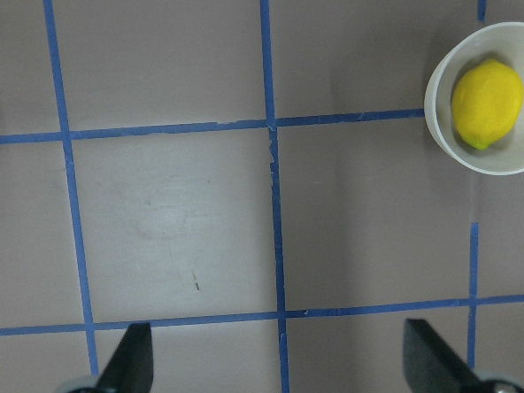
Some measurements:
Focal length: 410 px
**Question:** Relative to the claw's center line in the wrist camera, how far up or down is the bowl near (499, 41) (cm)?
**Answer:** up: 17.4

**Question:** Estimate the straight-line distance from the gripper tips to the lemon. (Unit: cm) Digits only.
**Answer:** 38.0

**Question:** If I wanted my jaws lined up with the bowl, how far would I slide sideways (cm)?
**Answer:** right: 25.4

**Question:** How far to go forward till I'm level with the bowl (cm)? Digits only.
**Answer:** 29.2

